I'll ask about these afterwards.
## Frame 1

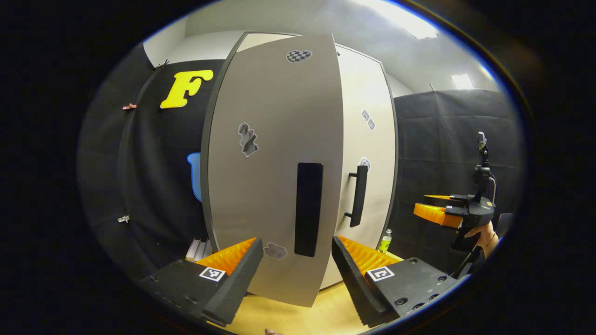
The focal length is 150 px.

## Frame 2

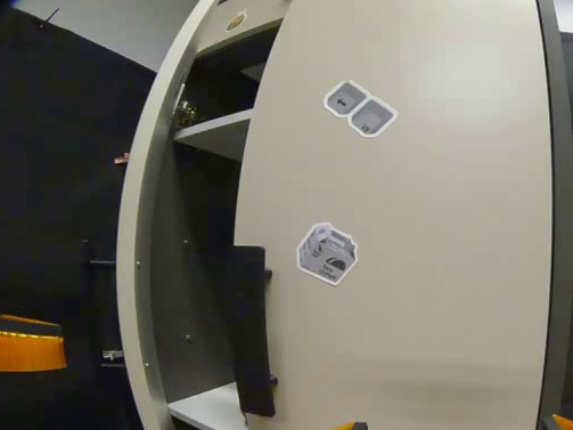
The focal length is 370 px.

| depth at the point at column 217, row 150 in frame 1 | 10.6 in |
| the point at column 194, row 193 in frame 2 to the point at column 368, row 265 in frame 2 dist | 16.1 in |
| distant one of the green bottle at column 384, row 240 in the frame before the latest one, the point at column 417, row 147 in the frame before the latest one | the point at column 417, row 147 in the frame before the latest one |
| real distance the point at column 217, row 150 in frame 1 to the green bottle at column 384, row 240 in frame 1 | 35.8 in |
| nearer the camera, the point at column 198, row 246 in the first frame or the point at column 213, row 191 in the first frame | the point at column 213, row 191 in the first frame |
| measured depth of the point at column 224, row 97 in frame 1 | 10.4 in |
